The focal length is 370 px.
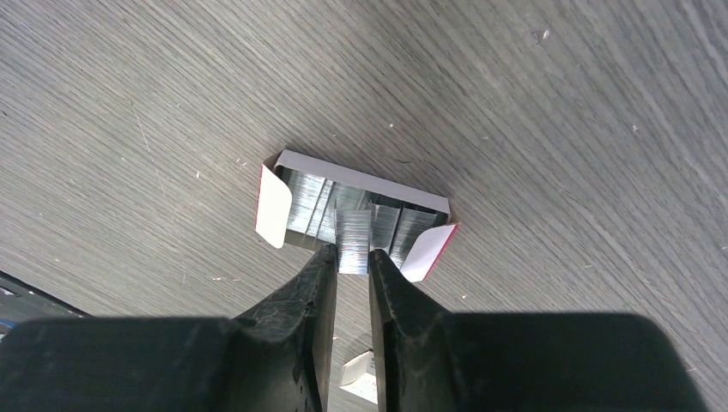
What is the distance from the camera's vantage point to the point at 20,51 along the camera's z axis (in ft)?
0.432

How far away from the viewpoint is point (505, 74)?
4.47 inches

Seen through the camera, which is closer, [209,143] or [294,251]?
[209,143]

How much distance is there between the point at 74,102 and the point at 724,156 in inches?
9.14

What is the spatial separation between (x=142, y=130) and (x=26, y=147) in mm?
62

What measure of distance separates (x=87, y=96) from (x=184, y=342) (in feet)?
0.491

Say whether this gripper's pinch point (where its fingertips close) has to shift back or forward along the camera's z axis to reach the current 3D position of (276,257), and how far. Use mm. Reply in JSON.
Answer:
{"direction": "forward", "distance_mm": 36}

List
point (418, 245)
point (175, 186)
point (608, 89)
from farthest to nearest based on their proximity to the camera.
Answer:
1. point (175, 186)
2. point (418, 245)
3. point (608, 89)

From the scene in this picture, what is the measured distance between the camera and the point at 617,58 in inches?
4.19

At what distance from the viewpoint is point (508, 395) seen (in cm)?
3.0

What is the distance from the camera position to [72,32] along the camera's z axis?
0.124m

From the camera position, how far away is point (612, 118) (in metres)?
0.118

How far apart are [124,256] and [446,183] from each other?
17.8 cm

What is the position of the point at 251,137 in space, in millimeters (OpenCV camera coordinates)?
(-41, -28, 142)

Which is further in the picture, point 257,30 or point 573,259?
point 573,259

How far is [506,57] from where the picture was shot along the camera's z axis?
0.110 metres

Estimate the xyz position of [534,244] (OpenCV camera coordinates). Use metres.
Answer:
(0.074, 0.014, 0.156)

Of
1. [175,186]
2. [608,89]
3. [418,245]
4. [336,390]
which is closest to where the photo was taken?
[608,89]

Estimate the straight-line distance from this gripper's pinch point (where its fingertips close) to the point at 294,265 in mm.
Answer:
50

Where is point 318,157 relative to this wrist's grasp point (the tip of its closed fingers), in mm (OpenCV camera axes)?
(-13, -39, -6)

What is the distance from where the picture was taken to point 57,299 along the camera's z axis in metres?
0.247

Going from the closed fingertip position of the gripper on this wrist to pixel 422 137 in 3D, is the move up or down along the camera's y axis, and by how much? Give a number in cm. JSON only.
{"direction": "up", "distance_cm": 4.4}

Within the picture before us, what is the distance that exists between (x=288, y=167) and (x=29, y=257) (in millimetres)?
196

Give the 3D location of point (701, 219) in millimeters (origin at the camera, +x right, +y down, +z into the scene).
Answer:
(127, 3, 137)

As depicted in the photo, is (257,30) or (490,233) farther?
(490,233)

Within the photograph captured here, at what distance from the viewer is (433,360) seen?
40mm

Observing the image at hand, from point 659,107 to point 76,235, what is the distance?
0.263 metres
